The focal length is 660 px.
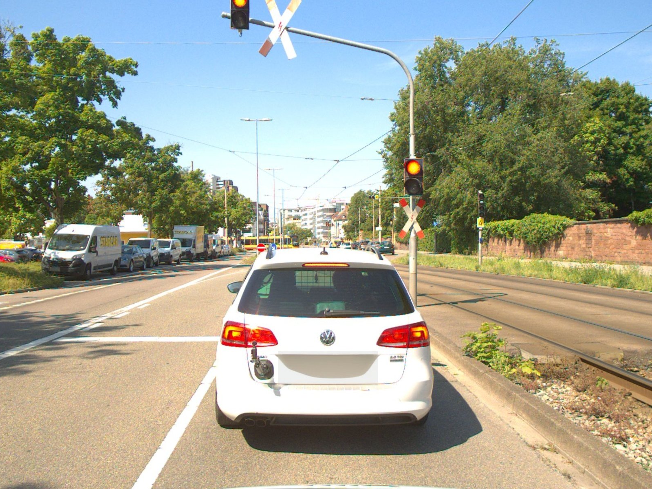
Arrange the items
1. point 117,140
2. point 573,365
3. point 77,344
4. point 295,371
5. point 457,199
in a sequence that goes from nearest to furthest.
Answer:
point 295,371 < point 573,365 < point 77,344 < point 117,140 < point 457,199

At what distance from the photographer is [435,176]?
2284 inches

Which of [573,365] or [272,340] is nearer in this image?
[272,340]

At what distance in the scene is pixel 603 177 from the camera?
245 feet

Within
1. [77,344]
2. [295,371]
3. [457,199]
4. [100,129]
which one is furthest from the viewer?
[457,199]

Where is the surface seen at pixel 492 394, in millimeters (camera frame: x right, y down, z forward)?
(1688, 1455, 6737)

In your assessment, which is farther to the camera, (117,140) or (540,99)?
(540,99)

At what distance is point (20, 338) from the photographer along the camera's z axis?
10.6 m

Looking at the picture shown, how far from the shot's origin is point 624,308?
42.2 ft

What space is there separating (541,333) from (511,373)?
2.74m

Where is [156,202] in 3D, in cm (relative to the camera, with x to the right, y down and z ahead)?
(-1382, -323, 5323)

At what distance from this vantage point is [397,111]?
60.7 meters

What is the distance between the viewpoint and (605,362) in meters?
7.54

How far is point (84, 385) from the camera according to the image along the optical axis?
23.0 feet

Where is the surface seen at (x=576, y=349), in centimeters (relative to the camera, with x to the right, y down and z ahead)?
(318, 127, 846)

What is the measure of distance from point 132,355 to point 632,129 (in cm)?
8133

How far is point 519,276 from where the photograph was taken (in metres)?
24.1

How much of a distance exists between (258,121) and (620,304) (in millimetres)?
38144

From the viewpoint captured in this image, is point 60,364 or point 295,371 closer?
point 295,371

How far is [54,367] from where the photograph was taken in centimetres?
793

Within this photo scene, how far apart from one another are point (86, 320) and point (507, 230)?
3734 centimetres

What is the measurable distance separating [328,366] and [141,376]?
340 cm

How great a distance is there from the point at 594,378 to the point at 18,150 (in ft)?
98.9
